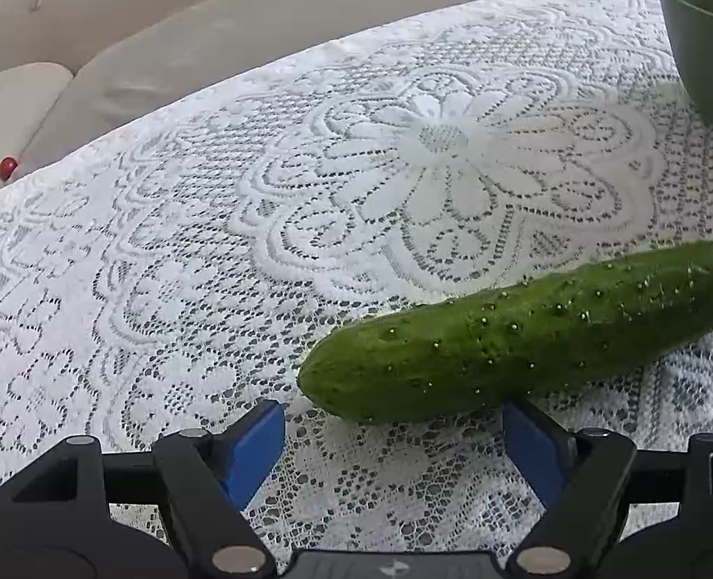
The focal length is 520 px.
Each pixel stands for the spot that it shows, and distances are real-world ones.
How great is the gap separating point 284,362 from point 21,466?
145 millimetres

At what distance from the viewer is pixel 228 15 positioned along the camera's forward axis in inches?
27.58

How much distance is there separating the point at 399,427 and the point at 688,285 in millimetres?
108

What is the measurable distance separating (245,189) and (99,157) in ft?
0.769

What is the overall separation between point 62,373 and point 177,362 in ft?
0.250

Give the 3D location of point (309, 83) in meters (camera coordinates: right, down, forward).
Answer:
(-0.042, -0.179, 0.426)

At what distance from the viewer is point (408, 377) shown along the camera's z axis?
0.144 m

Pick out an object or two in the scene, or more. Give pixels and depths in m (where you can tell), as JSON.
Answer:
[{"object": "lace tablecloth", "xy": [264, 210]}, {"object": "cucumber", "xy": [522, 333], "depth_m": 0.141}]

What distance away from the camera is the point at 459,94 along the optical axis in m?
0.345

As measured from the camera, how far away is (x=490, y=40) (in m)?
0.414

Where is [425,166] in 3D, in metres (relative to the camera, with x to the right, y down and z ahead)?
(0.038, -0.069, 0.284)

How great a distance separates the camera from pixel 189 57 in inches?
23.66

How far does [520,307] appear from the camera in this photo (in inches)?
5.68

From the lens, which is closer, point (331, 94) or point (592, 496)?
point (592, 496)

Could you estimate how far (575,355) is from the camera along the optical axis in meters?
0.140

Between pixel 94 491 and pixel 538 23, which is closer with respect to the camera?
pixel 94 491

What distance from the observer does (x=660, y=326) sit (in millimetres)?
140

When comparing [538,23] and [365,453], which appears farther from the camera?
[538,23]
